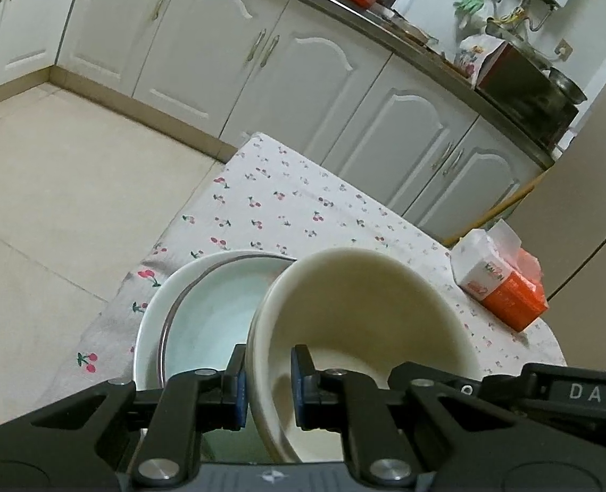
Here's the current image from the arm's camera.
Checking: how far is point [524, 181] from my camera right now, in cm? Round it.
138 centimeters
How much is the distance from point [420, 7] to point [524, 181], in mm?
897 millimeters
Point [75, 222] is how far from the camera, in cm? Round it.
92 centimeters
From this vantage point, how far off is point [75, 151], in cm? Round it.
111 centimeters
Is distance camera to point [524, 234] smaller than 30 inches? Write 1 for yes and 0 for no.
0
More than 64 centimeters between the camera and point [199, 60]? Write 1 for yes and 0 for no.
1
